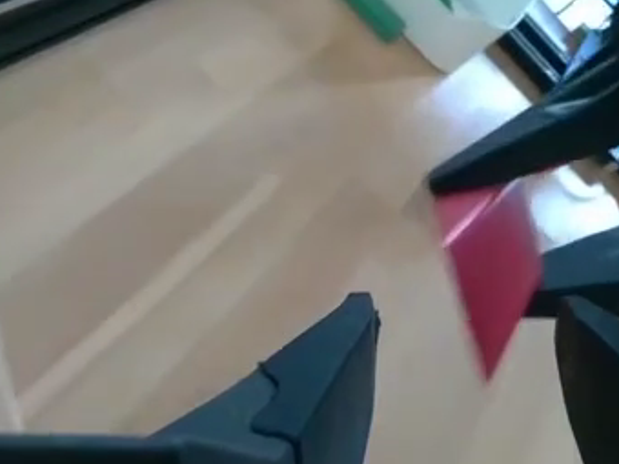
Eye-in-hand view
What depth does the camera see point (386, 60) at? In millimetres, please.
568 millimetres.

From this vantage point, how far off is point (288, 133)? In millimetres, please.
464 millimetres.

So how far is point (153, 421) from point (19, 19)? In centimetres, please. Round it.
25 centimetres.

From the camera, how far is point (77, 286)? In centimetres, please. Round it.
34 centimetres.

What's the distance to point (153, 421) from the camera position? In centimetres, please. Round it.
33 centimetres.

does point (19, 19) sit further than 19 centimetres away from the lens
Yes.

